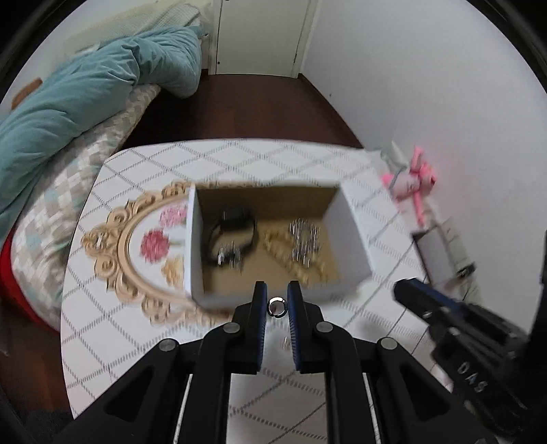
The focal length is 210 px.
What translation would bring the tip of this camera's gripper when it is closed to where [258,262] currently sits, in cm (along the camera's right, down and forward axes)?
(-2.0, 0.1, 12.2)

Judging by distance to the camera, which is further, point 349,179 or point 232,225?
point 349,179

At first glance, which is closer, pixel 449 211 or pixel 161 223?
pixel 161 223

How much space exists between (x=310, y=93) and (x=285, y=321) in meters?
2.006

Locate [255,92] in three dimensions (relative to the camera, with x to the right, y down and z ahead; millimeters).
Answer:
(-170, -1163, 1452)

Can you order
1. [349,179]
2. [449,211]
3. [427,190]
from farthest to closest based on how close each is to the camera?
1. [427,190]
2. [449,211]
3. [349,179]

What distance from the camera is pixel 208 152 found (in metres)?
0.339

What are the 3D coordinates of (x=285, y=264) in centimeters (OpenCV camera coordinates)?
(1.2, 3.9, 25.4)

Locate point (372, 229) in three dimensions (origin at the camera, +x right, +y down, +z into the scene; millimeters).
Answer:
(156, -4, 313)

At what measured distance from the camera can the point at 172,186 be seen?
0.290 meters

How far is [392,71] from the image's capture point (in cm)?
68.7

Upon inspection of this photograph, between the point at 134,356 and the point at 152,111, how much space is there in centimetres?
157.6

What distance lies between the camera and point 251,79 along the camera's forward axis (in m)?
1.618

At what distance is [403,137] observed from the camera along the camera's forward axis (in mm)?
775

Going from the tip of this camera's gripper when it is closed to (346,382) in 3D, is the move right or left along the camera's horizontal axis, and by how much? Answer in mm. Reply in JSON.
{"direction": "right", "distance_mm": 20}

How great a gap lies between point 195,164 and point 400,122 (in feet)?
3.095

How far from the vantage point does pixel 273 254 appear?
0.852 ft

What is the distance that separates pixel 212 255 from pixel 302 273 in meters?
0.111

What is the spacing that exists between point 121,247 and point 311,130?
1.301 metres

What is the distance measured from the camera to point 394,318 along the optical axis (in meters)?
0.242

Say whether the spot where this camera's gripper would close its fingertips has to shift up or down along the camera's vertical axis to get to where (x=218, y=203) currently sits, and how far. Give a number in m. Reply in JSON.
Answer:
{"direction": "up", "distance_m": 0.068}

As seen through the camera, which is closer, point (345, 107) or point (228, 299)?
point (228, 299)

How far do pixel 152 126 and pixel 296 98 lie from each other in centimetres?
115.5

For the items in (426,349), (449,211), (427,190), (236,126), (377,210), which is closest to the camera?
(426,349)

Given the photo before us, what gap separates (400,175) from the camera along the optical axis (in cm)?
70.2

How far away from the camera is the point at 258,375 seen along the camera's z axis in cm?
18.6

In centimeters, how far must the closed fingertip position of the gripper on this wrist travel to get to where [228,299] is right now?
6.3
